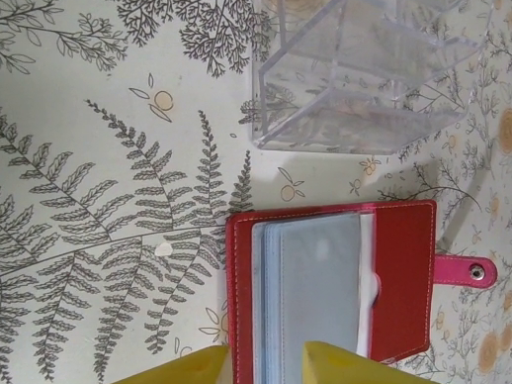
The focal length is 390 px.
**For the next grasp on the metal snap at pixel (477, 272), shift left or shift right?**
right

**Teleop check — nudging the hand 300 mm forward, would it still be short of the metal snap at pixel (477, 272)?**
no

**Should you shift left or right to be lined up with the small red bifold card holder at pixel (407, 265)?**
right

**By how much should the gripper move forward to bring its tips level with the small red bifold card holder at pixel (407, 265) (millimetres)?**
around 139 mm

